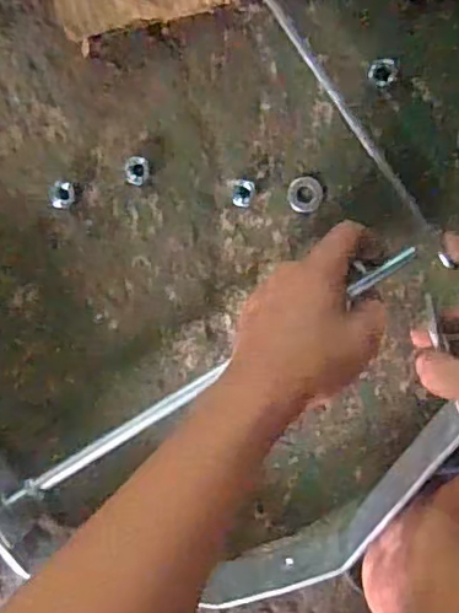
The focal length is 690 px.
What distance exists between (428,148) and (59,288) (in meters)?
0.30

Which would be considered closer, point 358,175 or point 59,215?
point 358,175

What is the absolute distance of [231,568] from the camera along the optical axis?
23.00 inches

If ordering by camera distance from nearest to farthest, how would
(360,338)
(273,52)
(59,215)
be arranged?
(360,338), (273,52), (59,215)

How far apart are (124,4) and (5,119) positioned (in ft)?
0.42

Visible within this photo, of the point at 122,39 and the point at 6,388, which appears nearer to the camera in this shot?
the point at 122,39

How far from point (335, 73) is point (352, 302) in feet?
0.54

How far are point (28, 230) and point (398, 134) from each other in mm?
291

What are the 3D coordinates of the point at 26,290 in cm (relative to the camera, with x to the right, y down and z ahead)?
(-16.0, -1.3, 56.0)

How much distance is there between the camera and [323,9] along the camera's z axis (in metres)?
0.47

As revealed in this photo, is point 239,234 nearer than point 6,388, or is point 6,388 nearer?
point 239,234

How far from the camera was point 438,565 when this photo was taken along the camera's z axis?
1.351 feet

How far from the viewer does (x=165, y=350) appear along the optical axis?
553mm

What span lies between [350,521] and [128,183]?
31.3 centimetres

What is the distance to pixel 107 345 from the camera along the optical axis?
1.839ft

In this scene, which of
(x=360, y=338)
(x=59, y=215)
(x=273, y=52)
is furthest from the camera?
(x=59, y=215)

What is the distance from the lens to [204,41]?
0.49 meters

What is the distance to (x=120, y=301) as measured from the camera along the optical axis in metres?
0.55

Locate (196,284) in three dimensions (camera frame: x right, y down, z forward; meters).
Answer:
(-0.024, -0.017, 0.536)

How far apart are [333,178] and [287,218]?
0.145 feet

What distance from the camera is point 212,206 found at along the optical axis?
0.52 metres

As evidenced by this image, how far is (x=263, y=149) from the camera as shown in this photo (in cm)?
50.3

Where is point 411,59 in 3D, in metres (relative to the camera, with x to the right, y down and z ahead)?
(0.128, -0.174, 0.471)
